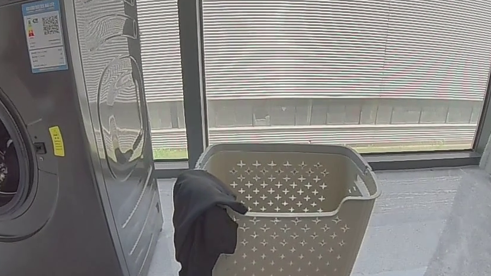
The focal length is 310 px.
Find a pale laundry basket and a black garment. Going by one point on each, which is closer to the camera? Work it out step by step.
Pale laundry basket: pixel (308, 195), depth ~ 80.8 cm
Black garment: pixel (202, 198), depth ~ 53.3 cm
Depths: 53.3 < 80.8
Closer: black garment
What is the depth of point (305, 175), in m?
0.788
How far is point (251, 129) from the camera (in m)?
1.321
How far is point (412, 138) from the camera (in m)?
1.377
